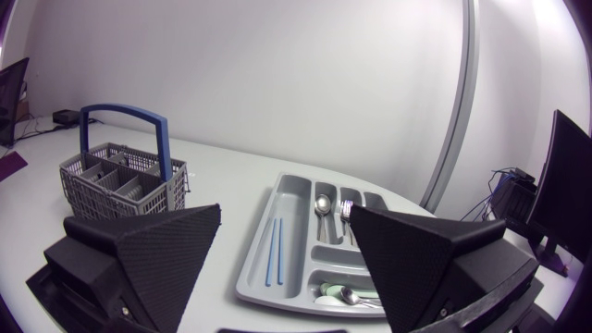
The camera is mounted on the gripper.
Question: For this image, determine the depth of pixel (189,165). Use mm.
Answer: 591 mm

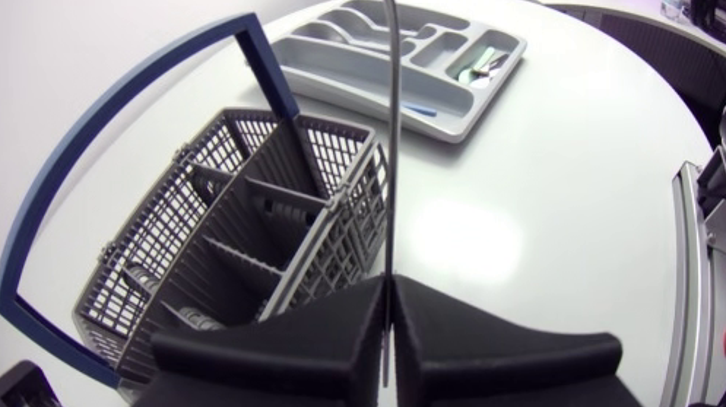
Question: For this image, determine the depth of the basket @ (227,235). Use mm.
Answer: 212 mm

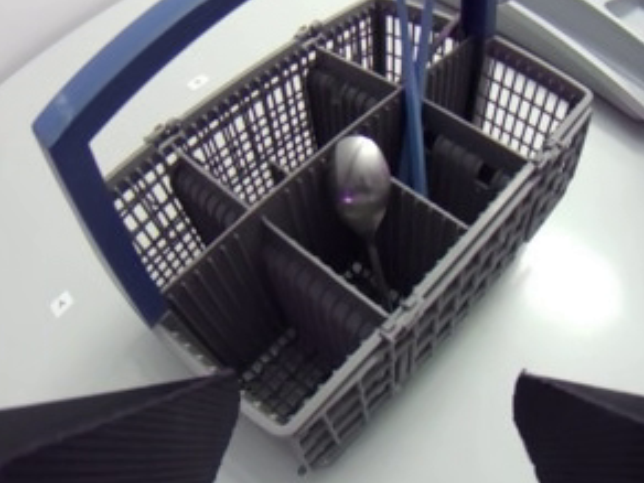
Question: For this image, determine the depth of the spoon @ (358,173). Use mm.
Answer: 211 mm

